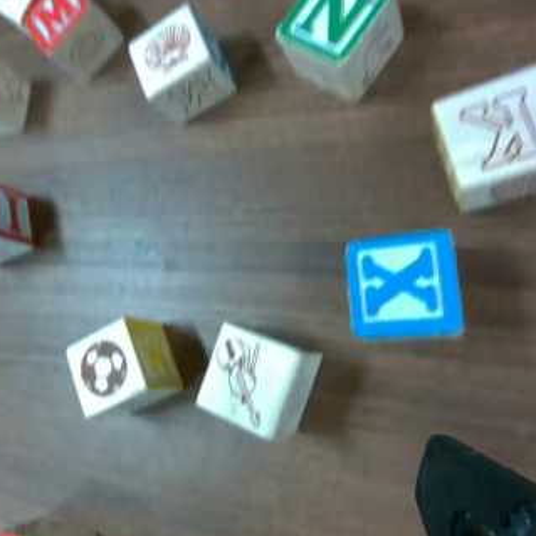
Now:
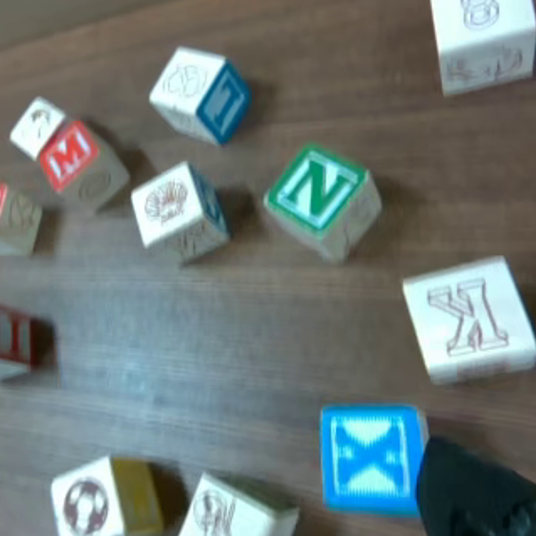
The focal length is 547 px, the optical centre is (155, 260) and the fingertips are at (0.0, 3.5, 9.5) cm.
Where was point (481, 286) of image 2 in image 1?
[521, 95]
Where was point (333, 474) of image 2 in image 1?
[361, 305]
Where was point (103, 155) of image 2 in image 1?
[93, 11]
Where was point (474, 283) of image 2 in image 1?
[513, 92]
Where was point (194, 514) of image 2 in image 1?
[216, 361]
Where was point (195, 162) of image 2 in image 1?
[196, 7]
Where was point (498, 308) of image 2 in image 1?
out of view
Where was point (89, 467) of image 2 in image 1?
[105, 330]
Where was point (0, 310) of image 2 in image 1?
out of view
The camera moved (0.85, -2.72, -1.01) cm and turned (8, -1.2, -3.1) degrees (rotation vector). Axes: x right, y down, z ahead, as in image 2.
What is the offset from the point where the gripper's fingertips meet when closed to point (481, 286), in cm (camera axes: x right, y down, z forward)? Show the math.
Same point in image 1: (521, 95)
Lens distortion: small
With the camera's turn undone = (521, 95) rotated by (-8, 1.2, 3.1) degrees = (533, 193)
Shift in y = 193 − 286 = -93 px
Pixels from centre = 193 − 260 = -67 px
Depth = (focal length × move down − pixels from centre × move ahead) ÷ shift = (547 × (-2.72) − (-67) × (-1.01)) ÷ (-93) = (-1487.84 − 67.67) ÷ (-93) = -1555.51 ÷ (-93) = 16.7 cm
Right of the camera = (x − centre x) × depth ÷ focal length = (481 − 155) × 16.7 ÷ 547 = 10.0 cm
Down from the camera = (y − centre y) × depth ÷ focal length = (286 − 260) × 16.7 ÷ 547 = 0.8 cm
Offset = (right, down, depth) − fingertips = (10.0, 0.8, 16.7) − (0.0, 3.5, 9.5) = (10.0, -2.7, 7.2) cm
Would closing now pinch that exact spot? no
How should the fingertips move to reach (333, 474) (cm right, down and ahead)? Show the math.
Same point in image 1: (361, 305)
Lens distortion: small
With the camera's turn undone = (361, 305) rotated by (-8, 1.2, 3.1) degrees = (374, 396)
Shift in y = 396 − 474 = -78 px
Pixels from centre = 396 − 260 = 136 px
Depth = (focal length × move down − pixels from centre × move ahead) ÷ shift = (547 × (-2.72) − 136 × (-1.01)) ÷ (-78) = (-1487.84 − (-137.36)) ÷ (-78) = -1350.48 ÷ (-78) = 17.3 cm
Right of the camera = (x − centre x) × depth ÷ focal length = (333 − 155) × 17.3 ÷ 547 = 5.6 cm
Down from the camera = (y − centre y) × depth ÷ focal length = (474 − 260) × 17.3 ÷ 547 = 6.8 cm
Offset = (right, down, depth) − fingertips = (5.6, 6.8, 17.3) − (0.0, 3.5, 9.5) = (5.6, 3.3, 7.8) cm
Would closing now pinch that exact spot? no
